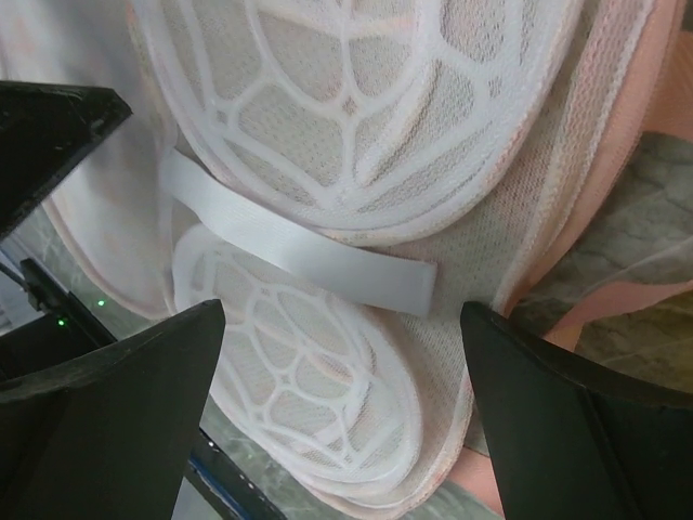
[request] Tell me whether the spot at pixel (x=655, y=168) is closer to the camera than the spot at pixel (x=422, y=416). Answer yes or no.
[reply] Yes.
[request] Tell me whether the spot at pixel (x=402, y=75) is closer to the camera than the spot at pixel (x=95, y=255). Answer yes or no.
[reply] Yes.
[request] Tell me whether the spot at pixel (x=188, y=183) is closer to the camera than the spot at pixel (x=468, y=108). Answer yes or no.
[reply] No.
